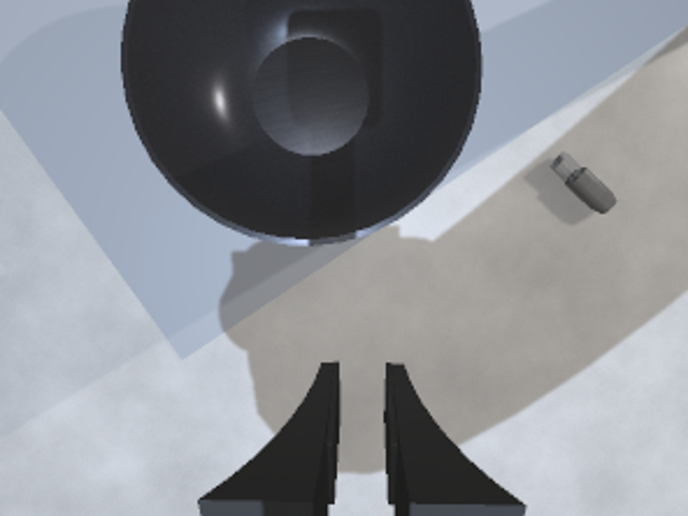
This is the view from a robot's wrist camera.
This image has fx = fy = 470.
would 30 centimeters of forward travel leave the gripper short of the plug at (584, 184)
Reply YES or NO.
NO
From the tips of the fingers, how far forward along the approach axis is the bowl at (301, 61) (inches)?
8.1 inches
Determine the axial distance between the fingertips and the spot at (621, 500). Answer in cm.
12.3 centimeters
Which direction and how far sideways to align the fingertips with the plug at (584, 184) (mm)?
132 millimeters to the right
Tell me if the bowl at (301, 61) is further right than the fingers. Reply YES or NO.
NO
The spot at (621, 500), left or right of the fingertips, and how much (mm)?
173 millimeters to the right
